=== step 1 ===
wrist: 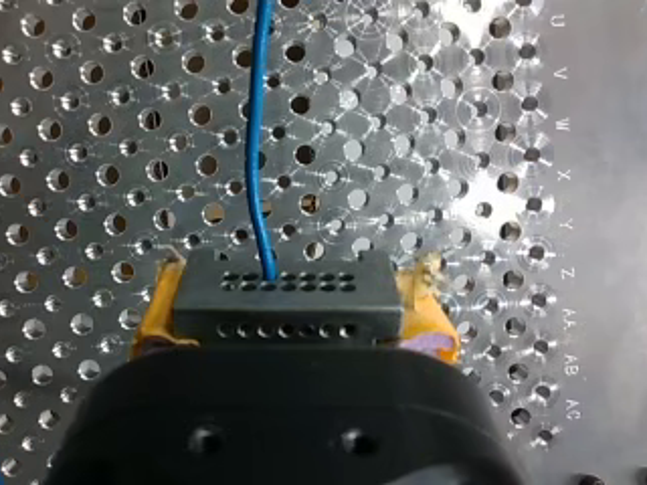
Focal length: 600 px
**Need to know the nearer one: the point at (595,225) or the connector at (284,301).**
the connector at (284,301)

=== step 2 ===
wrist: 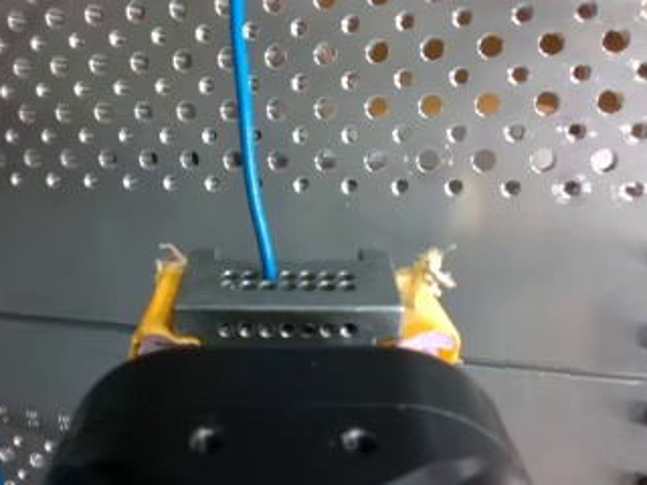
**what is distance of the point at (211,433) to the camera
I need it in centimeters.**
~7.2 centimetres

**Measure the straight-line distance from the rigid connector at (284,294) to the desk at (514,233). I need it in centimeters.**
~14.1 centimetres

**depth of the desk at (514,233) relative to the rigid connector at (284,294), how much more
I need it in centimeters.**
~11.6 centimetres

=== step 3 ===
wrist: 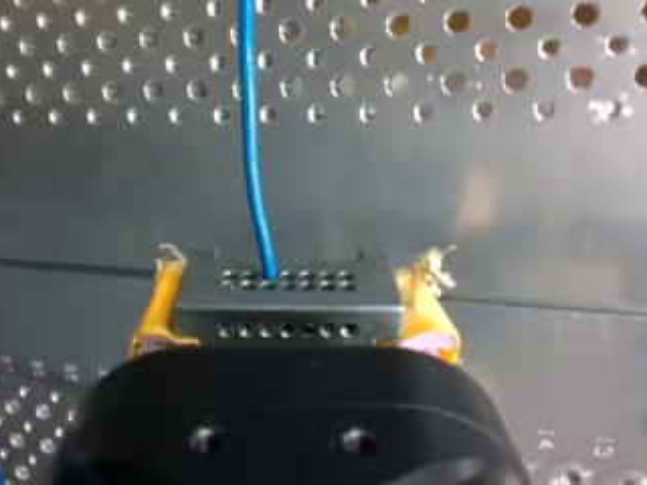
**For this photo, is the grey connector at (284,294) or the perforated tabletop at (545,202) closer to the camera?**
the grey connector

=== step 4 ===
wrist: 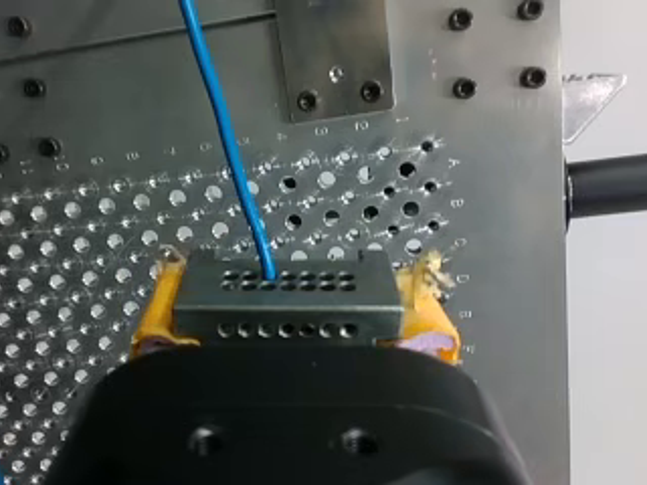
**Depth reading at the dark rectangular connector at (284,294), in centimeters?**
~11.5 centimetres

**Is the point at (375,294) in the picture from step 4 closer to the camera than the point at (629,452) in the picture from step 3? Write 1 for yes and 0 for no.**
1

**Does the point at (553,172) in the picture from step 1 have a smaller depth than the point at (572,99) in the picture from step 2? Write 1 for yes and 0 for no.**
0

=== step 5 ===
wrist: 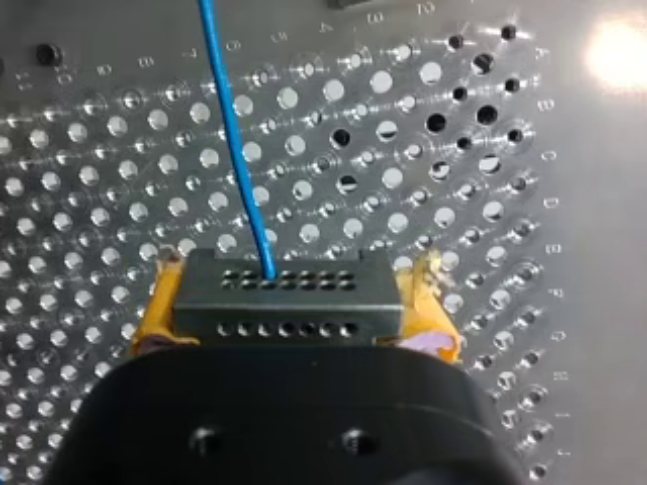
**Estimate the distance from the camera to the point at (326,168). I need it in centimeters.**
~27.0 centimetres

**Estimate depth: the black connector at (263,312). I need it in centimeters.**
~11.0 centimetres

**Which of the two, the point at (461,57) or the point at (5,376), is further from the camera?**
the point at (5,376)

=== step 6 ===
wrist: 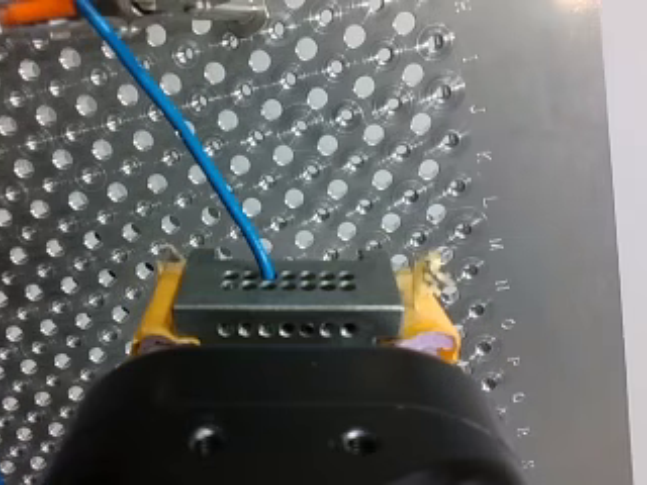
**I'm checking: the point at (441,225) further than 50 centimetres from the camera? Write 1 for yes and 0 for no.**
0

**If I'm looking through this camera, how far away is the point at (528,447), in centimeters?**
~31.2 centimetres

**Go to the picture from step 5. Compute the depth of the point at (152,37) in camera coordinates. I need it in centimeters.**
~26.1 centimetres

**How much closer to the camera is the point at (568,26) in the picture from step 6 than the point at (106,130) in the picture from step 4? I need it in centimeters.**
6.7 centimetres

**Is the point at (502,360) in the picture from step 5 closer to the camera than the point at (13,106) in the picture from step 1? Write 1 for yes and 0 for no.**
0

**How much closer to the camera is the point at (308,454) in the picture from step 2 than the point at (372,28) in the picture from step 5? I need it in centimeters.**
18.1 centimetres

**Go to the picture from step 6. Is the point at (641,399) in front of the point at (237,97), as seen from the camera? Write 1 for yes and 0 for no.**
0

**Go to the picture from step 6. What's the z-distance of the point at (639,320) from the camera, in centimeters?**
~29.2 centimetres

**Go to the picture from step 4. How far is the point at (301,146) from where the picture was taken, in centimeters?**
~30.6 centimetres

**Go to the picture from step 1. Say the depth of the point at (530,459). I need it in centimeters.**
~27.0 centimetres

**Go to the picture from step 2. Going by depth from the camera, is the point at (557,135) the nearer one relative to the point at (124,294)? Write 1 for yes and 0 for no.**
1

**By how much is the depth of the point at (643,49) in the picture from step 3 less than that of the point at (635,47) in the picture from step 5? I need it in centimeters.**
4.3 centimetres

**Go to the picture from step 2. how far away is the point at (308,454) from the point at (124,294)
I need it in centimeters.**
~22.9 centimetres

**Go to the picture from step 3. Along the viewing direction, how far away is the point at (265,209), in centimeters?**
~24.8 centimetres

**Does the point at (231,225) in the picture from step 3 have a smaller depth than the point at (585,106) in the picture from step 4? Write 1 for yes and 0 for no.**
1

